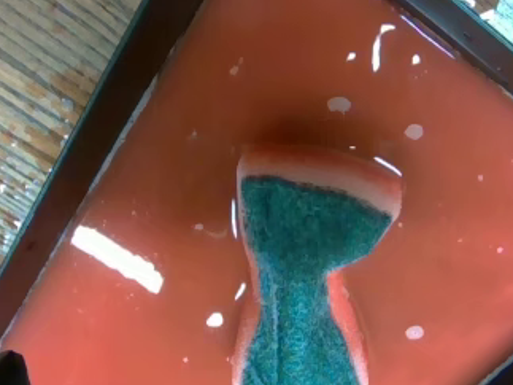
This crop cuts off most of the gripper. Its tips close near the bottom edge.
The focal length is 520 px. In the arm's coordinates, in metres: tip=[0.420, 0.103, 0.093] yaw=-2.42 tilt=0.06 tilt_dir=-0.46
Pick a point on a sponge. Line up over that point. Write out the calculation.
Sponge: at (320, 198)
Where the gripper would land: (283, 223)
Offset right in the picture ≈ 0.011 m
Offset up in the picture ≈ 0.009 m
Picture right, in the arm's axes = (cos(yaw), sin(yaw)) = (cos(-2.42), sin(-2.42)) = (-0.751, -0.661)
Picture up, in the arm's axes = (-sin(yaw), cos(yaw)) = (0.661, -0.751)
Move = offset right * picture right + offset up * picture up = 0.011 * (-0.751, -0.661) + 0.009 * (0.661, -0.751) = (-0.002, -0.014) m
Goal = tip + move = (0.420, 0.103) + (-0.002, -0.014) = (0.418, 0.089) m
Distance to move = sqrt((-0.002)^2 + (-0.014)^2) = 0.014 m
Lined up before moving (within 0.02 m)? 0.014 < 0.02, so yes
